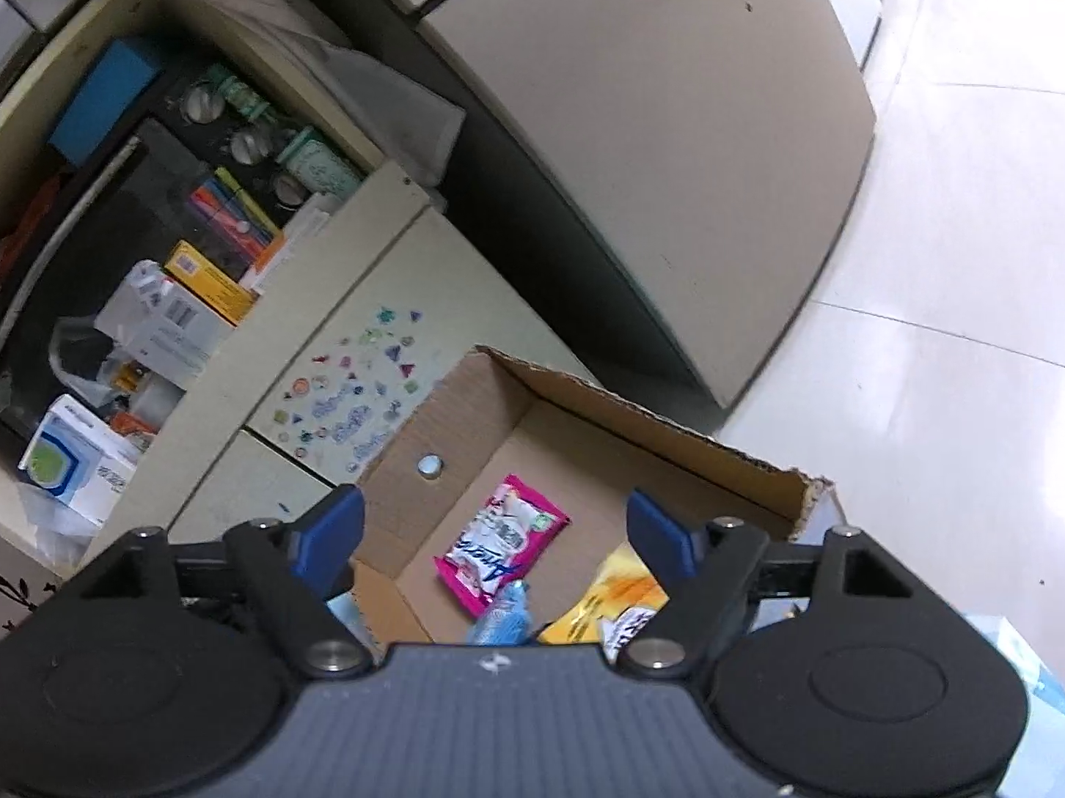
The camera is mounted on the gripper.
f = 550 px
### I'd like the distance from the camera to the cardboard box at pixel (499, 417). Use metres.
The cardboard box at pixel (499, 417) sits about 0.410 m away.

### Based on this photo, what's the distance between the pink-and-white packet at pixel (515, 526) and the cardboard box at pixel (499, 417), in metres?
Looks like 0.100 m.

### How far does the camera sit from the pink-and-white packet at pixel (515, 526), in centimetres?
It's roughly 33.3 cm from the lens.

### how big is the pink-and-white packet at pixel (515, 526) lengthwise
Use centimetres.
My estimate is 8.6 cm.

